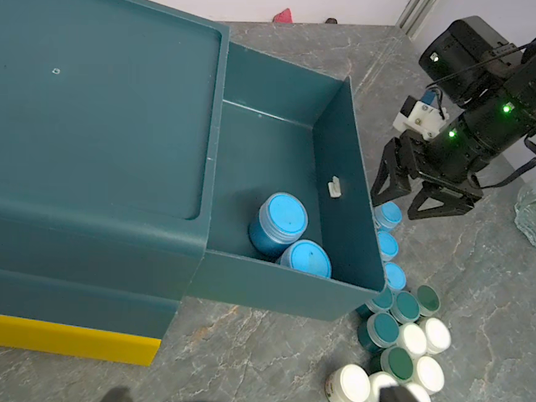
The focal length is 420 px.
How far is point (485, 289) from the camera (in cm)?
57.0
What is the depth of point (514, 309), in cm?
56.9
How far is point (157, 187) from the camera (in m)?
0.231
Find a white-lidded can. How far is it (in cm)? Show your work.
Pixel: (347, 387)
Edge pixels: (327, 395), (369, 377)
Span in pixels = √((369 - 327)² + (395 - 377)²) = 46 px
Actual span ≈ 4.4 cm
Depth = focal length × actual span / span in pixels = 420 × 4.4 / 46 = 40.2 cm
